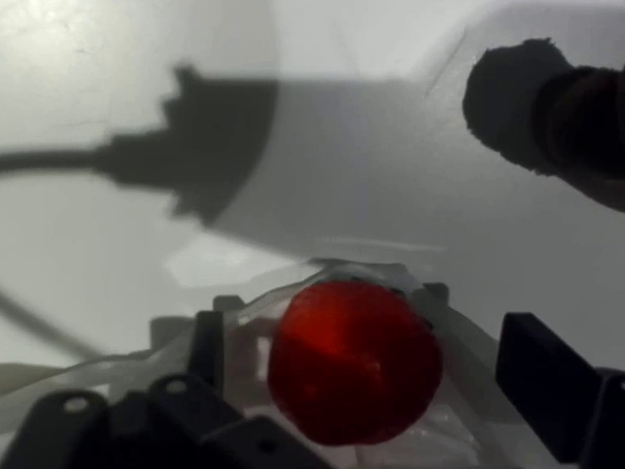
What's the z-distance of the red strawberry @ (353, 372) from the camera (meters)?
0.155 meters.
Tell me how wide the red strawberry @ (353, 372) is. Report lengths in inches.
1.9 inches.
